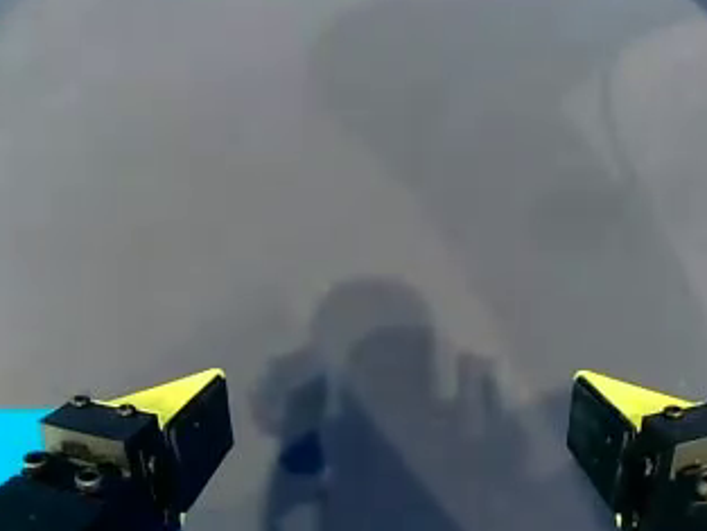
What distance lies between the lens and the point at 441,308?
0.269 m

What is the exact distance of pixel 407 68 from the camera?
0.993 ft

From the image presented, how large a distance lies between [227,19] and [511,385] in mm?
326

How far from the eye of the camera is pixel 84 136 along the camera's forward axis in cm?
31.4

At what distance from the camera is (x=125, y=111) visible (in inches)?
12.39

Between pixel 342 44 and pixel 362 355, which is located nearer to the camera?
pixel 362 355

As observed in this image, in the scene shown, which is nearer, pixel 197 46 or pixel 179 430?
pixel 179 430

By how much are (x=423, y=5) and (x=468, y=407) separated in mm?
279

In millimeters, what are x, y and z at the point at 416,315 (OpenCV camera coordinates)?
(36, 29, 270)

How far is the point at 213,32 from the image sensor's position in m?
0.323

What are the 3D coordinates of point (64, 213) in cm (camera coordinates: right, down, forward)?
(-21.2, -3.0, 30.2)

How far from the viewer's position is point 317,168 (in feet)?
0.961

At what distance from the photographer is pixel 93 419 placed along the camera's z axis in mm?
74

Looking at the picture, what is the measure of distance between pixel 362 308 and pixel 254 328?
0.065 metres

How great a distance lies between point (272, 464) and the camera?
0.259m

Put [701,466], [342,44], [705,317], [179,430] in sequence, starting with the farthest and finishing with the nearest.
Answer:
[342,44] > [705,317] > [179,430] > [701,466]

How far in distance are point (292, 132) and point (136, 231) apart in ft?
0.405

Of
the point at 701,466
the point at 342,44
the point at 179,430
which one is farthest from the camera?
the point at 342,44

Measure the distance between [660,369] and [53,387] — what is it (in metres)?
0.398

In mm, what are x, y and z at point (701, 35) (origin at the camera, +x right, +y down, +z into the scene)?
(296, -189, 292)

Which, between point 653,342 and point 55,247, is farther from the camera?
point 55,247

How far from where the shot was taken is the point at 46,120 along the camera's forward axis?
32.1cm

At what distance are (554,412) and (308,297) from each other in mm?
158
